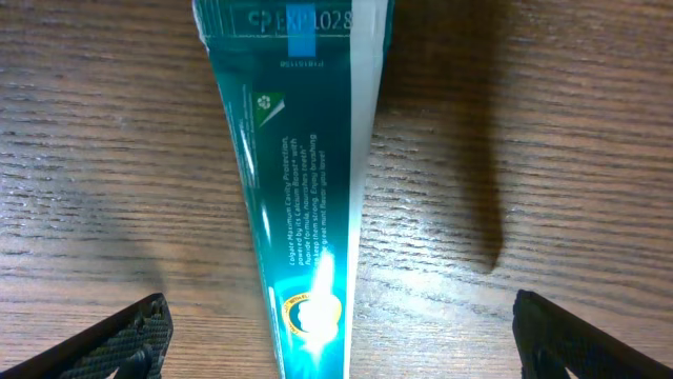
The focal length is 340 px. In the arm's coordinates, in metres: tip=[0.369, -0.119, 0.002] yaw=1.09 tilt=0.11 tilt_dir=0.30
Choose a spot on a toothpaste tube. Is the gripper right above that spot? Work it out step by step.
Toothpaste tube: pixel (296, 48)
Where the gripper would land: (332, 314)
Offset right in the picture: about -0.008 m
Offset up in the picture: about 0.069 m
Picture right, in the arm's axes = (cos(yaw), sin(yaw)) = (cos(1.09), sin(1.09)) = (0.462, 0.887)
Picture up, in the arm's axes = (-sin(yaw), cos(yaw)) = (-0.887, 0.462)
Move = offset right * picture right + offset up * picture up = -0.008 * (0.462, 0.887) + 0.069 * (-0.887, 0.462) = (-0.065, 0.025) m
Target = tip + move = (0.369, -0.119) + (-0.065, 0.025) = (0.304, -0.094) m
Length of the move = sqrt((-0.065)^2 + 0.025^2) = 0.070 m
Lined up (within 0.02 m)? 0.070 >= 0.02, so no
